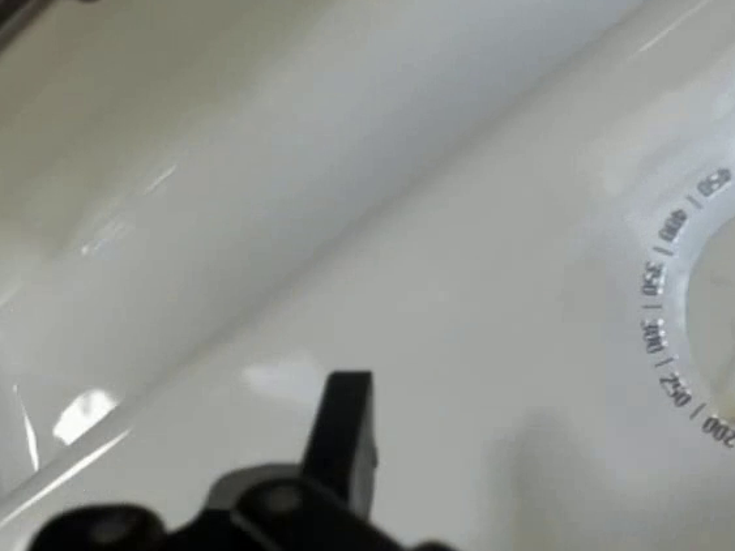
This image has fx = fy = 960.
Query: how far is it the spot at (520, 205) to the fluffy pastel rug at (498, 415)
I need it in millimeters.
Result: No fluffy pastel rug in view
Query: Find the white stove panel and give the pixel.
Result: (440, 364)
